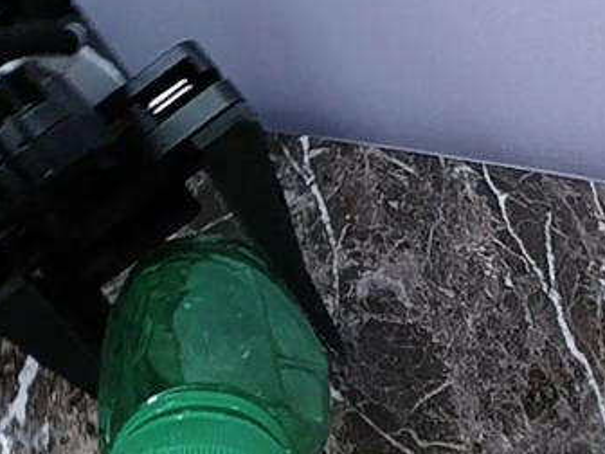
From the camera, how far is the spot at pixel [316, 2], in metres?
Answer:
0.461 m
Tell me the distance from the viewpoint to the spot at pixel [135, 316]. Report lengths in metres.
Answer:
0.138 m
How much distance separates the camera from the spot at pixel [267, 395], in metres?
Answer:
0.123 m
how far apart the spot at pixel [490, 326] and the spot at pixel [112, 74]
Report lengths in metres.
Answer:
0.329 m
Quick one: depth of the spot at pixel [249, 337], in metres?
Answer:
0.132 m
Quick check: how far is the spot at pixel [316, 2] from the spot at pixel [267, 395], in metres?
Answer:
0.397 m
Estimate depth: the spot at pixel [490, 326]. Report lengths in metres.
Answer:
0.414 m
